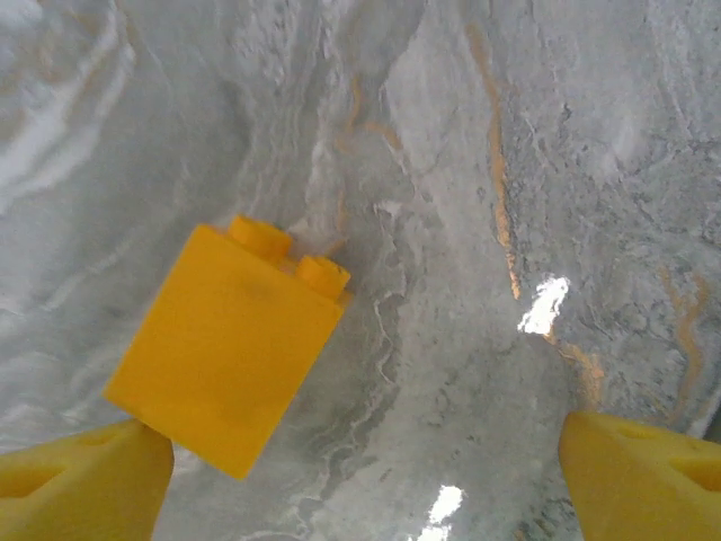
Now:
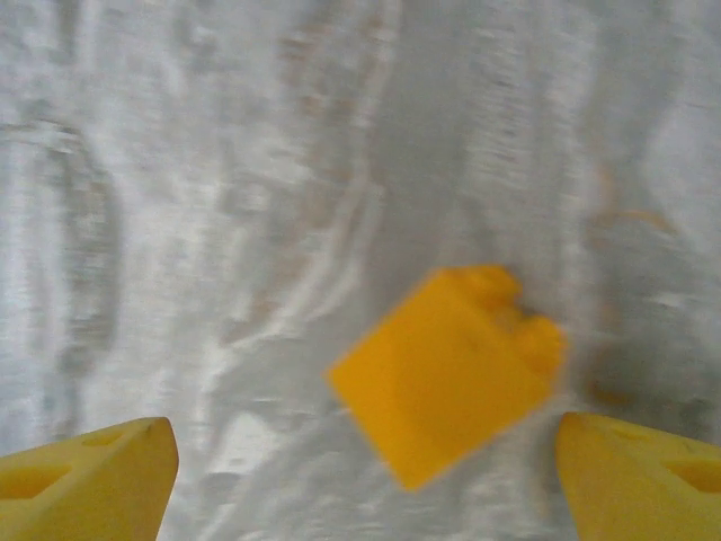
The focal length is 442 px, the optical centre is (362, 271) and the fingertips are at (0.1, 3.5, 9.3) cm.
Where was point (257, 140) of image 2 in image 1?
out of view
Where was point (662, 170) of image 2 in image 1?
[400, 91]
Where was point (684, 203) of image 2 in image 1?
[411, 123]
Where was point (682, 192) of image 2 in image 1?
[411, 113]
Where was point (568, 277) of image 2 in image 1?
[315, 177]
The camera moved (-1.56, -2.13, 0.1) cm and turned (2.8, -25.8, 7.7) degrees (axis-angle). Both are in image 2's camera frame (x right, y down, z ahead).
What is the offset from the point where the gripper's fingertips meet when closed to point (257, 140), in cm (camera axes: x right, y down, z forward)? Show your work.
In image 1: out of view, so can't triangulate
Depth: about 15.1 cm
Right of the camera = (x - centre x) * depth / focal length = (257 - 362) * 15.1 / 442 = -3.6 cm
Down from the camera = (y - centre y) * depth / focal length = (140 - 271) * 15.1 / 442 = -4.5 cm
From the fingertips = (right, down, depth) - fingertips = (-3.6, -4.5, 15.1) - (0.1, 3.5, 9.3) = (-3.7, -8.0, 5.8) cm
Would the fingertips close on that exact spot? no
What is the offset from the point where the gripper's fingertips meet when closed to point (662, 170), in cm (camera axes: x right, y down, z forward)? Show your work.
In image 1: (400, 91)
Lens distortion: small
Without the rotation = (400, 91) rotated by (-2.8, 25.8, -7.7) degrees = (592, 74)
Shift in y = 74 - 170 = -96 px
Pixels from centre = 74 - 271 = -197 px
Depth = (focal length * move down - pixels from centre * move ahead) / shift = (442 * (-2.13) - (-197) * 0.1) / (-96) = (-941.46 - (-19.7)) / (-96) = -921.76 / (-96) = 9.6 cm
Right of the camera = (x - centre x) * depth / focal length = (662 - 362) * 9.6 / 442 = 6.5 cm
Down from the camera = (y - centre y) * depth / focal length = (170 - 271) * 9.6 / 442 = -2.2 cm
From the fingertips = (right, down, depth) - fingertips = (6.5, -2.2, 9.6) - (0.1, 3.5, 9.3) = (6.4, -5.7, 0.3) cm
Would the fingertips close on that exact spot? no
